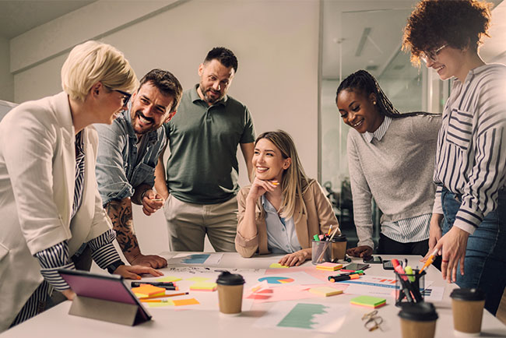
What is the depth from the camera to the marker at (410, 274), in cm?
111.1
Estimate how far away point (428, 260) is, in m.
1.21
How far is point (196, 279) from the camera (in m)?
1.45
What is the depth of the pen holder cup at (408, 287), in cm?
110.4
